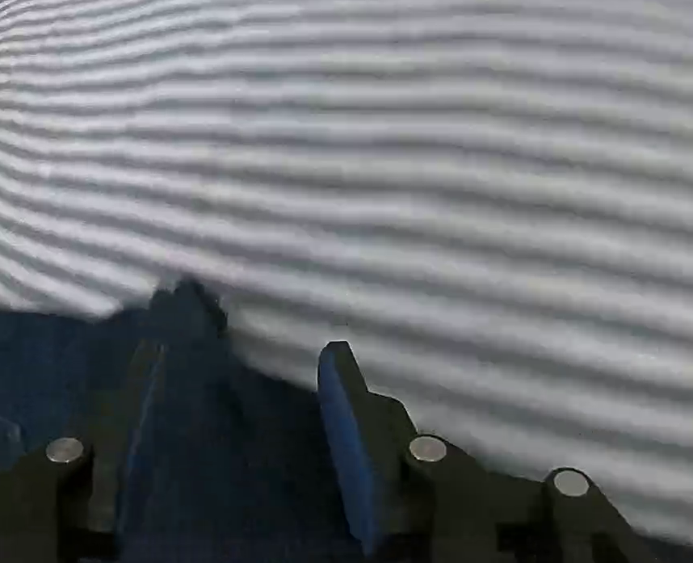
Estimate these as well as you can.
* **nearer of the surface at (247, 283) and the surface at (616, 372):** the surface at (616, 372)
* **estimated depth of the surface at (13, 491):** 5.9 cm
* **which farther the surface at (636, 228) vs the surface at (445, 51):** the surface at (445, 51)
* **dist the surface at (616, 372) to the surface at (636, 228):** 4.4 cm
* **the surface at (70, 353) camera range:** 20.4 cm
* **estimated depth of the surface at (233, 438):** 15.8 cm
* **range the surface at (13, 491) to the surface at (247, 283):** 13.0 cm
